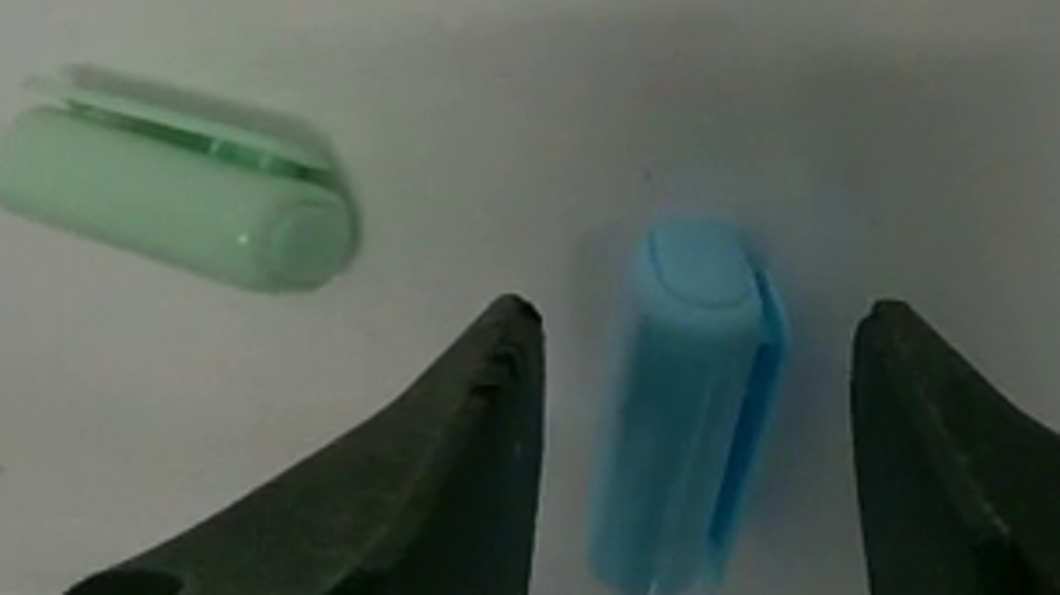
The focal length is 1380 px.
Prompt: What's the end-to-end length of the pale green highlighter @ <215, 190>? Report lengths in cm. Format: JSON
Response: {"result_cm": 4.3}

